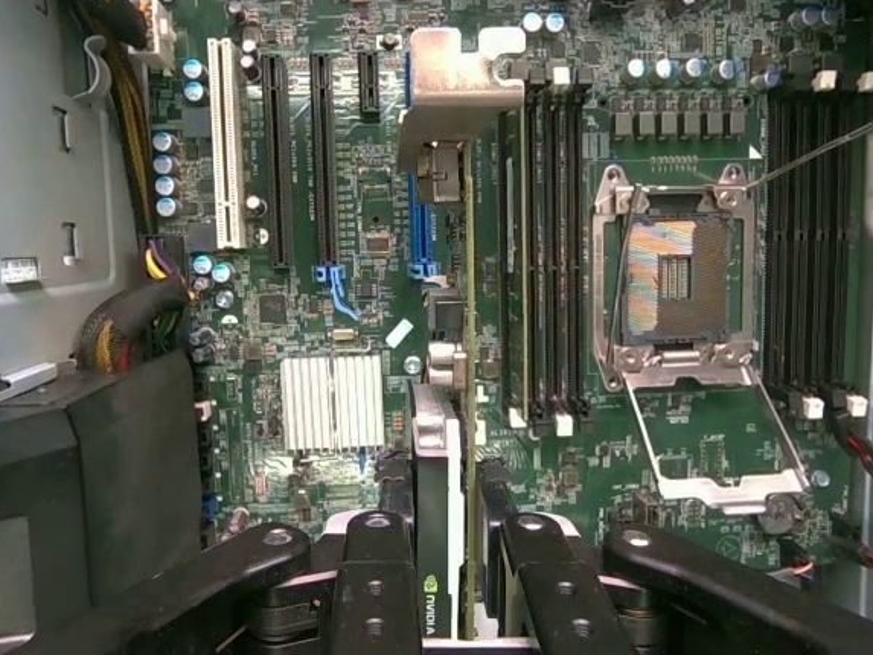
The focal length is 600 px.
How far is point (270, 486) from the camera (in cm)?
27.2
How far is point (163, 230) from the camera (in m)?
0.26
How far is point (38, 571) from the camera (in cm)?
14.5
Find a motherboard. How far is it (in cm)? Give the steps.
Pixel: (629, 308)
Edge pixels: (184, 244), (858, 248)
Apparent size = √((858 - 184)² + (248 - 244)²) = 674 px
Physical size ≈ 30.8 cm
Depth = focal length · physical size / apparent size = 600 · 30.8 / 674 = 27.4 cm
